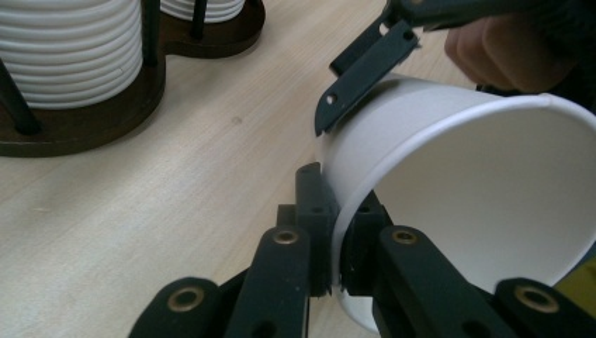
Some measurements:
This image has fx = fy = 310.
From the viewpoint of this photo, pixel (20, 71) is 4.4 inches away.
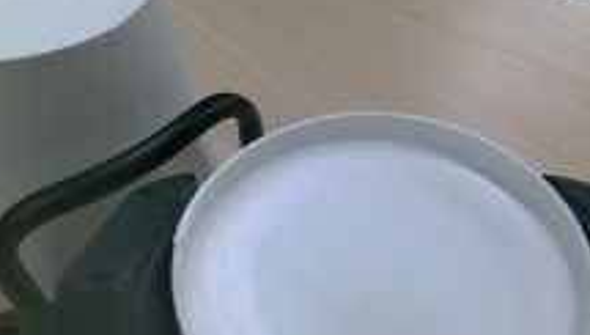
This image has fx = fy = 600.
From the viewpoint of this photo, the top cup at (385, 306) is 2.9 inches away.
